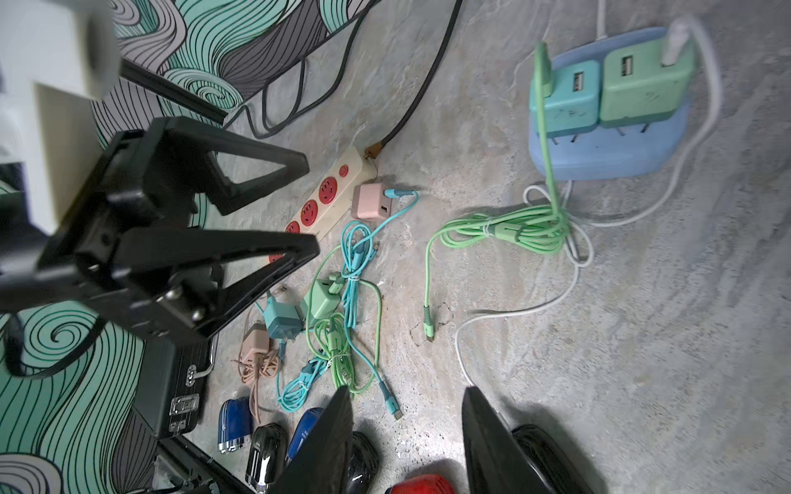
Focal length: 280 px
The adapter located at (644, 86): still ahead of the fingertips after they advance 30 centimeters in the direction they face? Yes or no?

no

Does the power strip located at (352, 170) lie on the left-hand or right-hand side of the gripper?

left

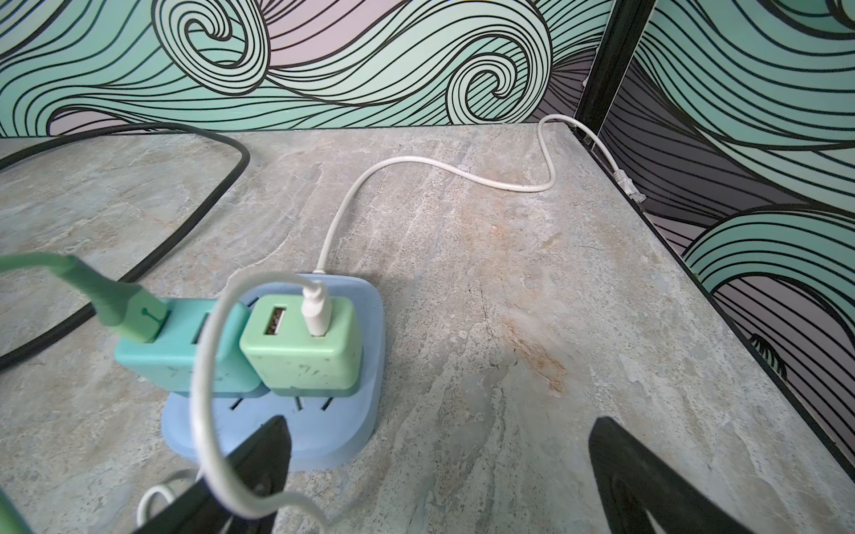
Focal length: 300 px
The plug located at (304, 364): still ahead of the fingertips after they advance 8 centimeters in the direction they face? Yes or no?

no

Does the plug located at (304, 364) lie on the left-hand or right-hand side of the gripper?

left

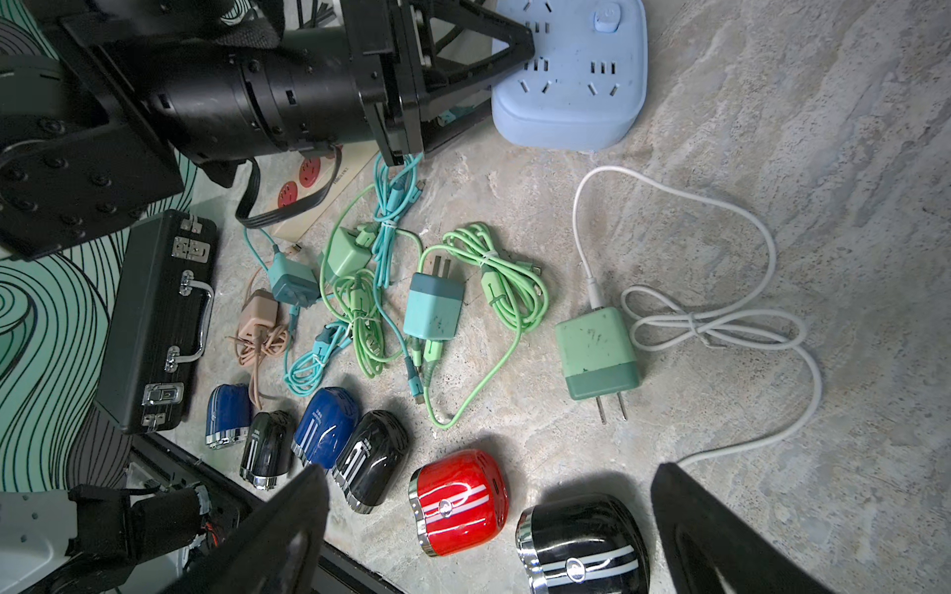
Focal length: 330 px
Does the green adapter located at (599, 362) lie on the left-hand or right-hand side of the gripper?

right

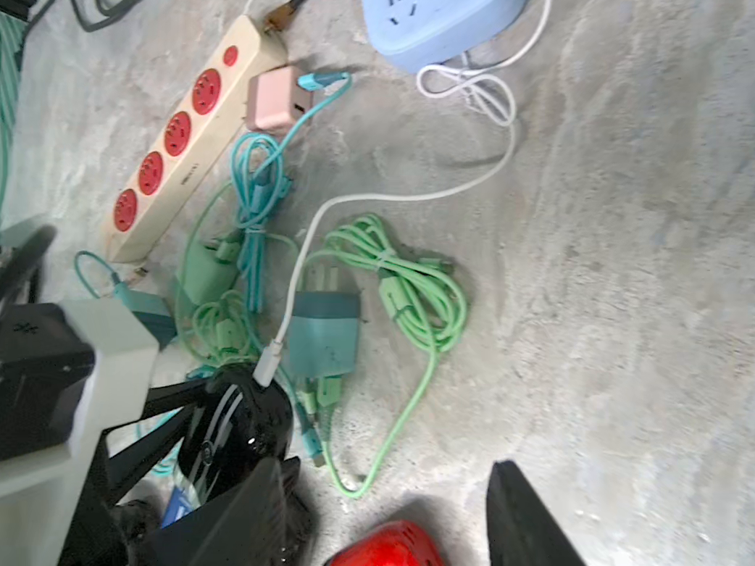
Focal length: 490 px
Does the blue socket block located at (425, 21) lie on the left-hand or right-hand side of the gripper?

right

